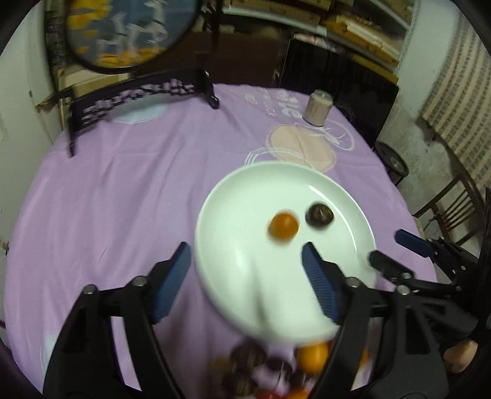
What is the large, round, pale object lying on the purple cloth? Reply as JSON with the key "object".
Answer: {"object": "plate"}
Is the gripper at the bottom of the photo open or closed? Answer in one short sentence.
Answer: The gripper is open.
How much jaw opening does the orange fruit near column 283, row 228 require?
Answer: 0.036 metres
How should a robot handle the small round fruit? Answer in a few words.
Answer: Grip gently to avoid bruising.
